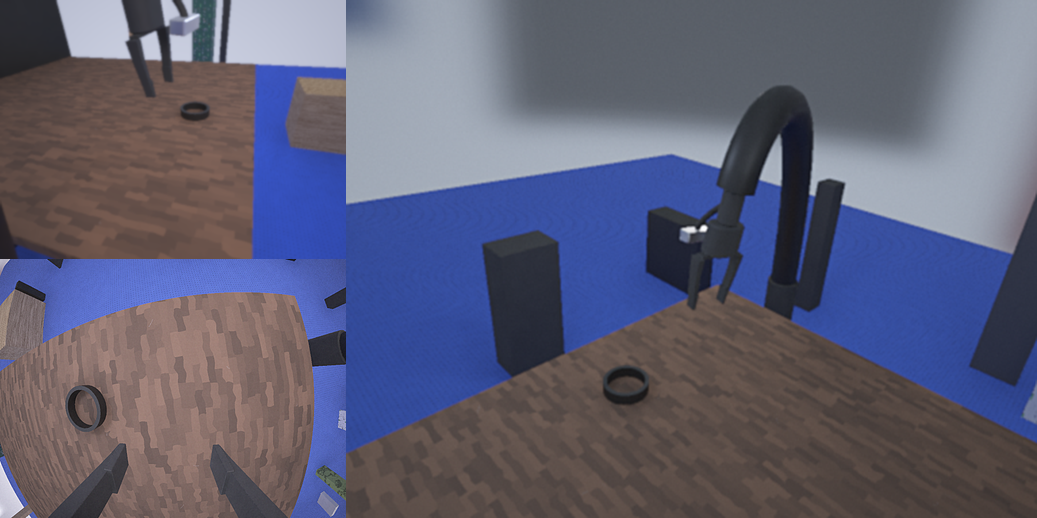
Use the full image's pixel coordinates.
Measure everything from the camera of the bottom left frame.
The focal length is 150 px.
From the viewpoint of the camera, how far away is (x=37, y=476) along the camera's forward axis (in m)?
0.328

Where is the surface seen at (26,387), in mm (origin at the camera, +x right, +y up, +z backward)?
(-420, 2, -300)

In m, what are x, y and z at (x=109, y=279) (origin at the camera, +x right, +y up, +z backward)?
(-0.649, 1.104, -1.192)

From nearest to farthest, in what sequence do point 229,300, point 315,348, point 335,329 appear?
1. point 229,300
2. point 315,348
3. point 335,329

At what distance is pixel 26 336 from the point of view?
104.3cm

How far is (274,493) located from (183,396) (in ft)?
1.122

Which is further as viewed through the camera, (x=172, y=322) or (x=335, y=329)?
(x=335, y=329)

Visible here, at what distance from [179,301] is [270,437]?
314 millimetres

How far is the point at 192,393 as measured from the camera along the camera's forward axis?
261 mm

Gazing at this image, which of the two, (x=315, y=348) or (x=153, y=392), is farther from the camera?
(x=315, y=348)

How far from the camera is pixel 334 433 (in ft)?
3.520

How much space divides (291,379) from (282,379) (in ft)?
0.081

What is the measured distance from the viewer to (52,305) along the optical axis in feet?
4.171

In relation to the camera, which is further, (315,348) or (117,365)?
(315,348)

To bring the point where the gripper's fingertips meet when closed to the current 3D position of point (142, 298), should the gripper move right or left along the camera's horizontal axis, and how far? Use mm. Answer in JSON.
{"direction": "left", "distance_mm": 262}

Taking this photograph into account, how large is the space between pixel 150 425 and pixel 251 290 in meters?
1.470

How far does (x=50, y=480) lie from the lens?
1.046ft

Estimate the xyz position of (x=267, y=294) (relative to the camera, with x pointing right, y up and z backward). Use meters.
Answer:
(0.192, 0.193, -0.232)

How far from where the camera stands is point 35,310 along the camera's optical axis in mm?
1116

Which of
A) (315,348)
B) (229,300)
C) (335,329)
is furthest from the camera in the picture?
(335,329)

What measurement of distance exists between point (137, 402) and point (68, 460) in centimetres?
25.9

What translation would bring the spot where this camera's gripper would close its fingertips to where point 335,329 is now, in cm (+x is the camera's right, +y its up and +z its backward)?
(193.8, 75.6, -86.9)

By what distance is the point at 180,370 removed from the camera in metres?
0.259

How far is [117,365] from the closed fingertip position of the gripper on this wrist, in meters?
0.205

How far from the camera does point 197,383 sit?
259 millimetres

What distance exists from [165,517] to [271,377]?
1.310 feet
